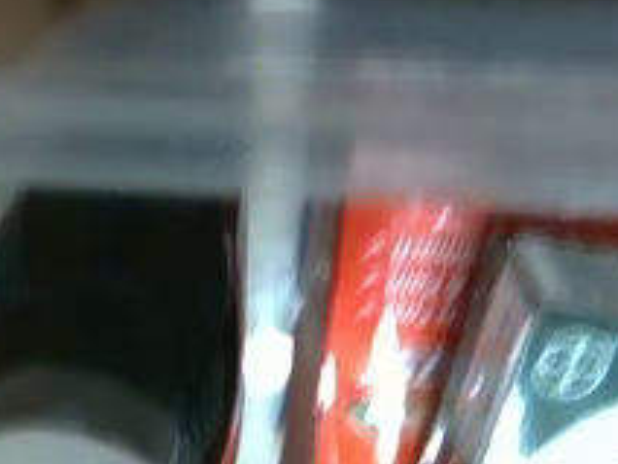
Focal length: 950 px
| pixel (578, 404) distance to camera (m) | 0.121 |
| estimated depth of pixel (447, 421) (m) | 0.139 |
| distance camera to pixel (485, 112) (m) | 0.170 |
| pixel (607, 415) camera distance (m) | 0.121 |
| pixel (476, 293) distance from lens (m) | 0.138 |
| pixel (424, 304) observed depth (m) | 0.140 |
